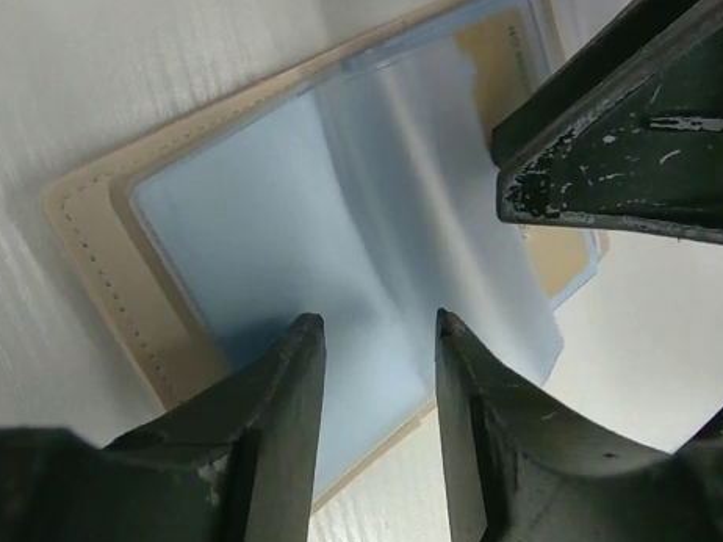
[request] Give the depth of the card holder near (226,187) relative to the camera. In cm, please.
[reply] 14 centimeters.
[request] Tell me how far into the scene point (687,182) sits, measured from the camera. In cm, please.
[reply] 12 centimeters.
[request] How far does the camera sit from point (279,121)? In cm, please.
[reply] 14 centimeters.
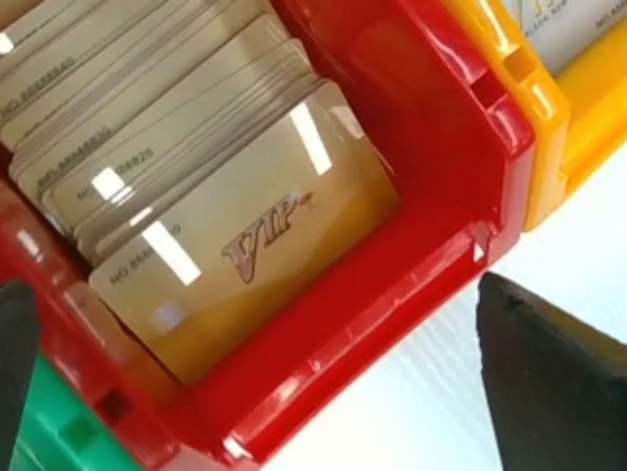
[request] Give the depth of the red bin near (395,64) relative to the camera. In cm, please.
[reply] 20 centimeters.
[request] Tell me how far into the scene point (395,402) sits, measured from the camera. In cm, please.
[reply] 27 centimeters.
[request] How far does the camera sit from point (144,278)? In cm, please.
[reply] 22 centimeters.
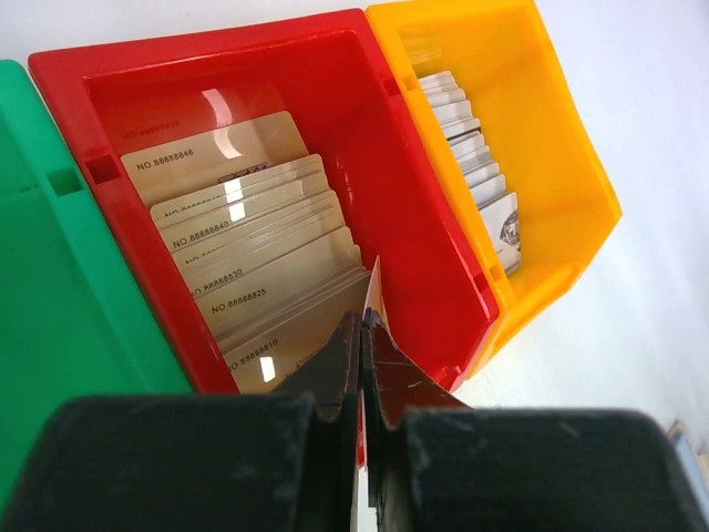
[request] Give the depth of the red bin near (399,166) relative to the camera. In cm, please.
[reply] 19 centimeters.
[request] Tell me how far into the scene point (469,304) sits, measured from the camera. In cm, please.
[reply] 19 centimeters.
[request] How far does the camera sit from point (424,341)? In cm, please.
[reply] 22 centimeters.
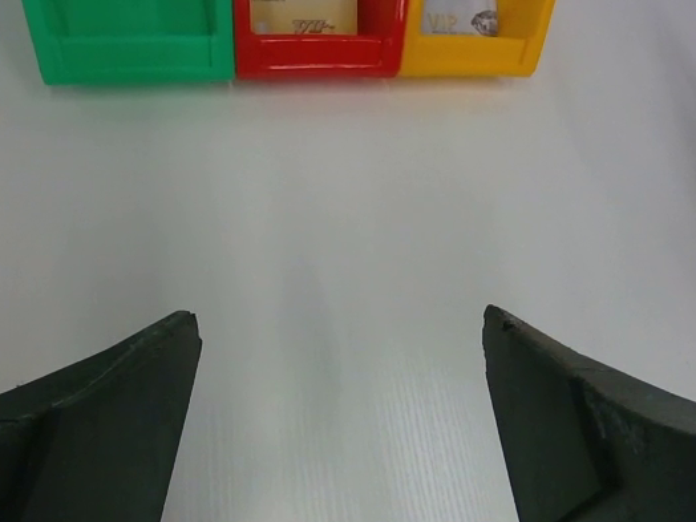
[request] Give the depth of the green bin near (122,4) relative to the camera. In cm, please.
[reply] 37 centimeters.
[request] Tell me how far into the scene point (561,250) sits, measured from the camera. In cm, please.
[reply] 41 centimeters.
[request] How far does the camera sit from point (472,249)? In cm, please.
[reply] 39 centimeters.
